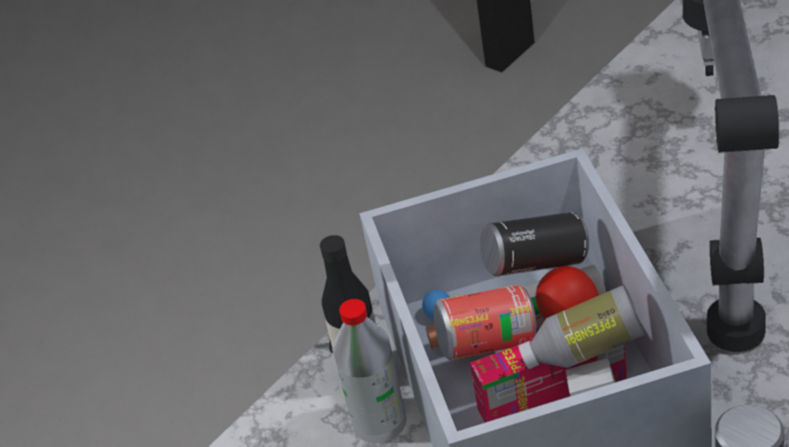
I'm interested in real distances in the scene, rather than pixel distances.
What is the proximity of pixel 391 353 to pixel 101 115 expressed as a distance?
1.965 meters

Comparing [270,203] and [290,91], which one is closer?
[270,203]

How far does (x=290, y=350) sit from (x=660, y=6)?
1303mm

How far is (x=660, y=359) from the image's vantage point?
5.900 feet

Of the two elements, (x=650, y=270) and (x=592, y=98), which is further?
(x=592, y=98)

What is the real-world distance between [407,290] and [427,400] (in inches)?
11.84

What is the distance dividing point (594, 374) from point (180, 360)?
1.352 metres

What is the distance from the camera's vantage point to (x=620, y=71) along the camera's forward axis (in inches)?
91.19

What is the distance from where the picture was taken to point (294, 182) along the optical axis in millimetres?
3281

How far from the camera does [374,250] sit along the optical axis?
184.9 cm

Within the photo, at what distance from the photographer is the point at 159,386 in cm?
288.9

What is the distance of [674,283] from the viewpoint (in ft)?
6.455

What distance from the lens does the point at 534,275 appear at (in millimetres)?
2013

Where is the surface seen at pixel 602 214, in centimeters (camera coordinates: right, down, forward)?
(26.0, -1.1, 187.4)

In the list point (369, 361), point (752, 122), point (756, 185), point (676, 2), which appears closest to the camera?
point (752, 122)

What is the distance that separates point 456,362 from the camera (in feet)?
6.291

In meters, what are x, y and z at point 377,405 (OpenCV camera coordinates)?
(-0.021, 0.218, 1.797)
